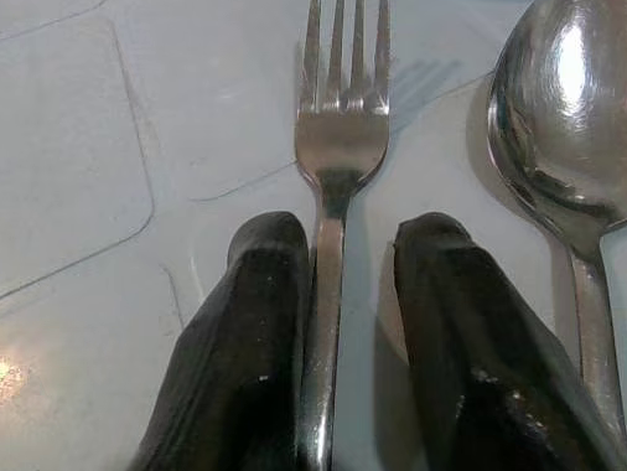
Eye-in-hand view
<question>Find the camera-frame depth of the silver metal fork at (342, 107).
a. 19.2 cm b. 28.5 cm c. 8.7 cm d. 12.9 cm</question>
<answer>d. 12.9 cm</answer>
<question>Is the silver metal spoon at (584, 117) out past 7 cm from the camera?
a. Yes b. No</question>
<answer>a. Yes</answer>
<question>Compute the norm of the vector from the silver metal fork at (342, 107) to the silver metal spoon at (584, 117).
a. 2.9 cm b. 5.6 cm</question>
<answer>b. 5.6 cm</answer>
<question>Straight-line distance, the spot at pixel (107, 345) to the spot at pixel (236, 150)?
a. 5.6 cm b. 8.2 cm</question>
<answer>a. 5.6 cm</answer>
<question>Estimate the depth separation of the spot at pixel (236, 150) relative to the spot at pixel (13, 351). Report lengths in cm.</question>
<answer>2.8 cm</answer>
